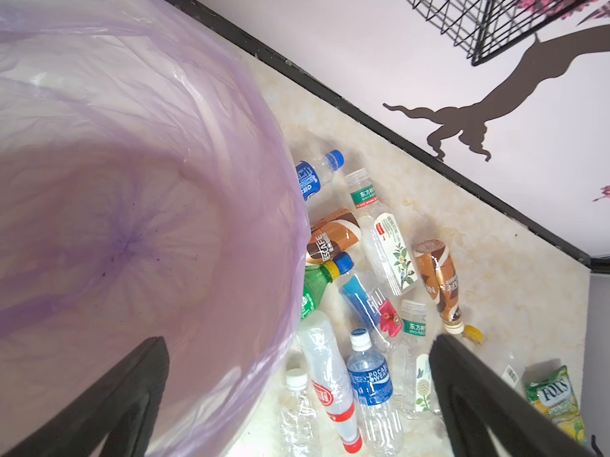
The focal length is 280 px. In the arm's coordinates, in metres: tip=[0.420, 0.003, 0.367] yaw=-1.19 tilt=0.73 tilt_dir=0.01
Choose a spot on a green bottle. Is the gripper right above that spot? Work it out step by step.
Green bottle: at (324, 273)
Going straight down, the gripper lands at: (220, 278)
Offset right in the picture ≈ 0.155 m
Offset up in the picture ≈ 0.007 m
Picture right, in the arm's axes = (cos(yaw), sin(yaw)) = (cos(-1.19), sin(-1.19)) = (0.372, -0.928)
Picture up, in the arm's axes = (-sin(yaw), cos(yaw)) = (0.928, 0.372)
Move = offset right × picture right + offset up × picture up = 0.155 × (0.372, -0.928) + 0.007 × (0.928, 0.372) = (0.064, -0.141) m
Target = tip + move = (0.420, 0.003) + (0.064, -0.141) = (0.484, -0.138) m
Length of the move = √(0.064² + (-0.141)²) = 0.155 m
Lined up (within 0.02 m)? 0.155 ≥ 0.02, so no
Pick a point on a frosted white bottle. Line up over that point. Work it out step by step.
Frosted white bottle: at (389, 253)
Going straight down, the gripper lands at: (220, 278)
Offset right in the picture ≈ 0.259 m
Offset up in the picture ≈ 0.034 m
Picture right, in the arm's axes = (cos(yaw), sin(yaw)) = (cos(-1.19), sin(-1.19)) = (0.372, -0.928)
Picture up, in the arm's axes = (-sin(yaw), cos(yaw)) = (0.928, 0.372)
Move = offset right × picture right + offset up × picture up = 0.259 × (0.372, -0.928) + 0.034 × (0.928, 0.372) = (0.128, -0.228) m
Target = tip + move = (0.420, 0.003) + (0.128, -0.228) = (0.548, -0.225) m
Length of the move = √(0.128² + (-0.228)²) = 0.261 m
Lined up to begin with (within 0.02 m)? 0.261 ≥ 0.02, so no
